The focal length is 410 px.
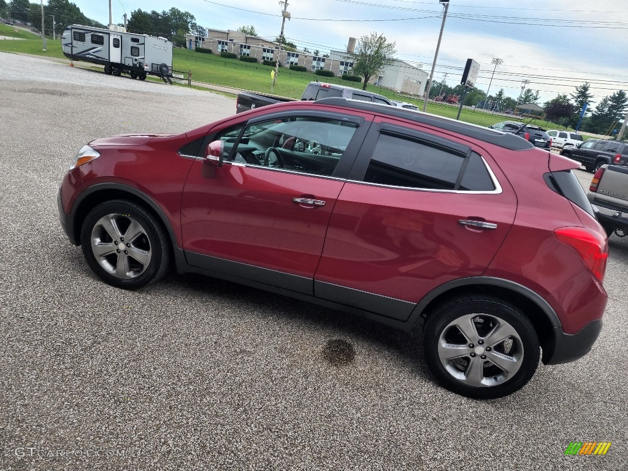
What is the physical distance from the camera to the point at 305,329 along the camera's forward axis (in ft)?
11.2

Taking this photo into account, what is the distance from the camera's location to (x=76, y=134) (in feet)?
30.3

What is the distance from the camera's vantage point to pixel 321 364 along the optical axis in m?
3.00

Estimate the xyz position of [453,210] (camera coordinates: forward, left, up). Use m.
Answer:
(2.66, -0.92, 0.16)

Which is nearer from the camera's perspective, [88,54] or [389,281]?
[389,281]

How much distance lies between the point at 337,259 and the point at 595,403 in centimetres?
223

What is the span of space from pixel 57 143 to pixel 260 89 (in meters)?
35.6

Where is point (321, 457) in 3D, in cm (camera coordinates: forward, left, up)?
(224, -4, -123)

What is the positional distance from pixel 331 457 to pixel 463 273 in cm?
141

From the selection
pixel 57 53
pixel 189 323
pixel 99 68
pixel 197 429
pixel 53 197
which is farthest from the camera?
pixel 57 53

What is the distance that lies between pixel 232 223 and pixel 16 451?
5.99 ft

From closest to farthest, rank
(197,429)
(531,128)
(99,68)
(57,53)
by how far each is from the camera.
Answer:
(197,429) → (531,128) → (99,68) → (57,53)

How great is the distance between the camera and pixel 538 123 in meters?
66.6

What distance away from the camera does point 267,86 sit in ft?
148

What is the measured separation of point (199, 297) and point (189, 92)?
2448 cm

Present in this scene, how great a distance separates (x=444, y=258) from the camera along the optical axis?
2.71 m

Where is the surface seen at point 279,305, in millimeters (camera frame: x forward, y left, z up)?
(3707, 317, -636)

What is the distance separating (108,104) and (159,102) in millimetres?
3251

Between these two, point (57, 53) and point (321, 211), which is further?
point (57, 53)

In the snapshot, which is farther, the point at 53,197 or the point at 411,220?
the point at 53,197

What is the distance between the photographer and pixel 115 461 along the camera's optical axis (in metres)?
2.02

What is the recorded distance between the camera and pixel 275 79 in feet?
166

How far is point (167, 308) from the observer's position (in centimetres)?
339
